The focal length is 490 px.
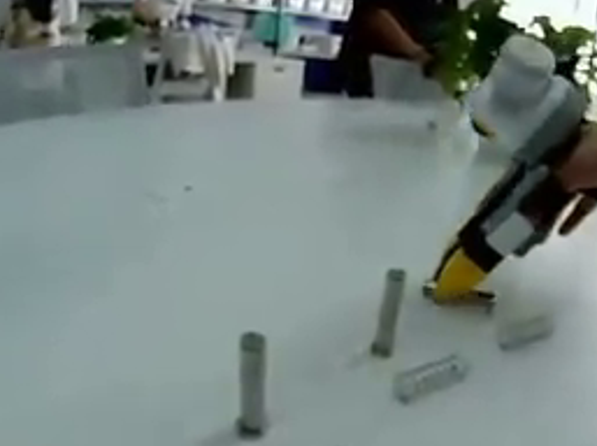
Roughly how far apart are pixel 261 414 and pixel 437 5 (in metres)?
1.556

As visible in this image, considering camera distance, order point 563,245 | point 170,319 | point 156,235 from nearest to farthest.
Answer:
point 170,319 < point 156,235 < point 563,245

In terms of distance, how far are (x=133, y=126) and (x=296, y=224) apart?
0.561 meters

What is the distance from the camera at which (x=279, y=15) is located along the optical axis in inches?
158.94

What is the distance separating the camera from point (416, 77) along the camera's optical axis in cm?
150.6

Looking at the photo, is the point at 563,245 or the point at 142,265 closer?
the point at 142,265

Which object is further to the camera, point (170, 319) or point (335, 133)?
point (335, 133)

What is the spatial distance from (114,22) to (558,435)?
3.467 m

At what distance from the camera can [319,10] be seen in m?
5.079

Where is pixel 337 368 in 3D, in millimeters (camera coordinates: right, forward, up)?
(23, 289, -88)

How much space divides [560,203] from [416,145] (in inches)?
24.84

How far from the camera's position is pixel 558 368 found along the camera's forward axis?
291 mm

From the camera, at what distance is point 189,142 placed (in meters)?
0.806

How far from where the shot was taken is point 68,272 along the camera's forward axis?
1.216ft

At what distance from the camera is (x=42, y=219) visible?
1.537ft

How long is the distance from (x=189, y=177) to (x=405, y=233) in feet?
0.946

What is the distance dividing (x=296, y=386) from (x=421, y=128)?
944 millimetres

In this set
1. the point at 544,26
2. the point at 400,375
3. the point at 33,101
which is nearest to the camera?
the point at 400,375

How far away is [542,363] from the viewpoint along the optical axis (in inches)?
11.73

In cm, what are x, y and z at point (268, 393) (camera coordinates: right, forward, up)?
(-1.8, 26.3, -9.5)

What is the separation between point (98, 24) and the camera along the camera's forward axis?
9.817 feet

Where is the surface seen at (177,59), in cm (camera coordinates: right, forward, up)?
(-72.2, 272.5, 95.8)

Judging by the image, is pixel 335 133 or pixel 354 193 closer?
pixel 354 193
